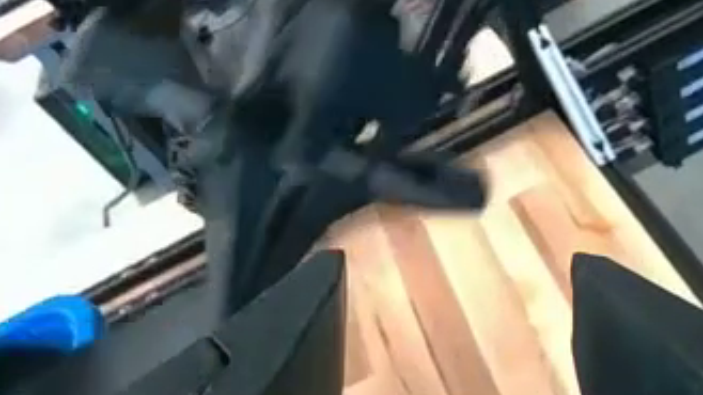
Which of the two, the point at (454, 129) or the point at (20, 161), is further from the camera? Format: JSON
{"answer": "point at (20, 161)"}

At what distance from the camera does the point at (458, 321) appear (centimetres)? Format: JSON
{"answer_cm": 65.2}

quick q: the point at (584, 50) under 100 cm from the cam? Format: JSON
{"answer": true}

